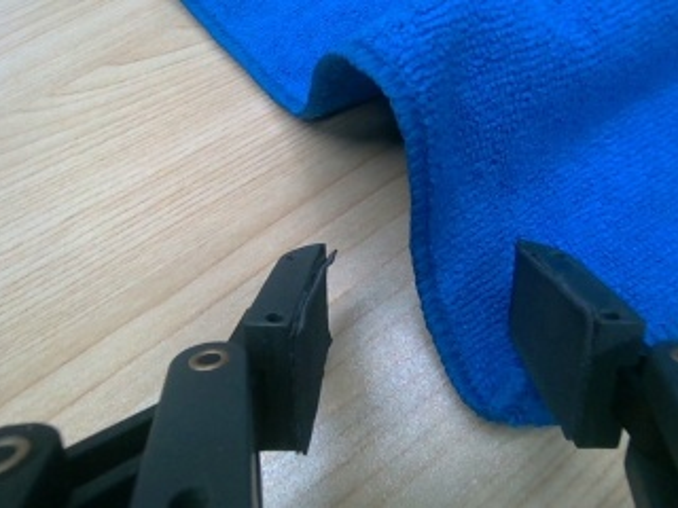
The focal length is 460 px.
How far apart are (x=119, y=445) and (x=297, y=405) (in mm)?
25

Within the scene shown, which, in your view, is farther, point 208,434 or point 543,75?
point 543,75

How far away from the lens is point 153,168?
5.93 inches

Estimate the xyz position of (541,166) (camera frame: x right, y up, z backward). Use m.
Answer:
(0.047, 0.020, -0.103)

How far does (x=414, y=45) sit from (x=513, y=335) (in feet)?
0.197

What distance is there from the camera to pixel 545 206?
0.328ft

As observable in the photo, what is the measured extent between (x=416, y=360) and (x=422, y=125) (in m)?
0.055

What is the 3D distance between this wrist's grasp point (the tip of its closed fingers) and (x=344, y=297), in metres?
0.019

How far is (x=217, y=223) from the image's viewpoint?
0.137m

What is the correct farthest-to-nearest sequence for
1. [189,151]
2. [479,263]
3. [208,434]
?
[189,151] → [479,263] → [208,434]

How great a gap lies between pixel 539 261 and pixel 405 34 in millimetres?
50

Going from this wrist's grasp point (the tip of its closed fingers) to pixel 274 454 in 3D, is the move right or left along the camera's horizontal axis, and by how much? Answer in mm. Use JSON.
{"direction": "left", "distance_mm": 33}

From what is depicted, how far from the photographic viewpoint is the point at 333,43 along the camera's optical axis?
0.159 meters

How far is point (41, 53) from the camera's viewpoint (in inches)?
7.43

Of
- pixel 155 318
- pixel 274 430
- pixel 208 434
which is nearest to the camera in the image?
pixel 208 434

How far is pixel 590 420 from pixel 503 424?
3.1cm

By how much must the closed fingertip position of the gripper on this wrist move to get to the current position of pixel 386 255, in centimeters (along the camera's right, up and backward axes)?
(-0.6, 0.6, -1.1)

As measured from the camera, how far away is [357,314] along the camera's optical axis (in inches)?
4.58

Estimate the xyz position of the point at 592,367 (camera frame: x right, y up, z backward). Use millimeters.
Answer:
(38, -17, -67)

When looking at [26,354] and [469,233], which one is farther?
[26,354]

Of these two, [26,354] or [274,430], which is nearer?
[274,430]

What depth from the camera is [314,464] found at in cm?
10.2

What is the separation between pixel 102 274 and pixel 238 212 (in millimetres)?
42

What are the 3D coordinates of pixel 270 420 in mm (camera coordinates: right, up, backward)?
(-11, -26, -74)

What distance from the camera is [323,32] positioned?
0.532ft

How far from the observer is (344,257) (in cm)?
12.4

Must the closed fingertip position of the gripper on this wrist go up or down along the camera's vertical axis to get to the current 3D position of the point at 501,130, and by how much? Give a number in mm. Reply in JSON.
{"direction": "up", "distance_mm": 33}
